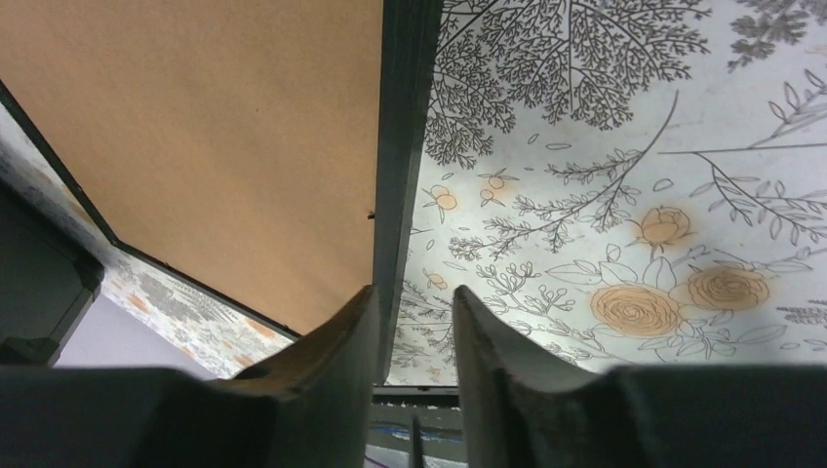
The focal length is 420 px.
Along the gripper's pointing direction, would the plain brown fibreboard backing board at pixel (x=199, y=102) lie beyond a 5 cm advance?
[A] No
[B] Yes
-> [B] Yes
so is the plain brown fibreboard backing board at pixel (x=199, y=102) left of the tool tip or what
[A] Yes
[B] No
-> [A] Yes
